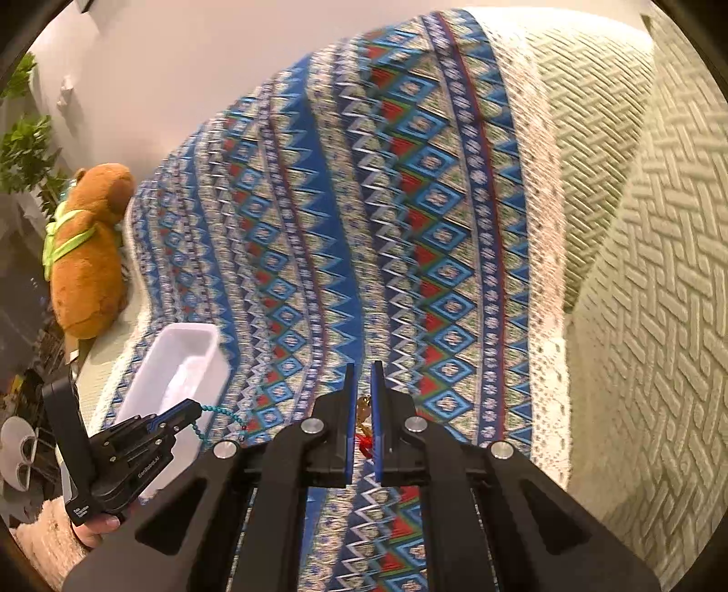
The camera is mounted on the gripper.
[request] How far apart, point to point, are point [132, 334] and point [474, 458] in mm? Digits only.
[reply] 692
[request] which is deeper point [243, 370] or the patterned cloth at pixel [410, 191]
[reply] point [243, 370]
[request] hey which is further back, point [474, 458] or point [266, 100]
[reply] point [266, 100]
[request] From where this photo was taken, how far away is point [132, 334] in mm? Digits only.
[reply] 474
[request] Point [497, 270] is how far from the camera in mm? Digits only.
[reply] 247
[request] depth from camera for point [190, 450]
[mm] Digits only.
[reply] 293
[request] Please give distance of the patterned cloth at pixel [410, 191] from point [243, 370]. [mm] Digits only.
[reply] 335
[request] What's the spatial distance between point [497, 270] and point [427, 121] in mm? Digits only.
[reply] 154
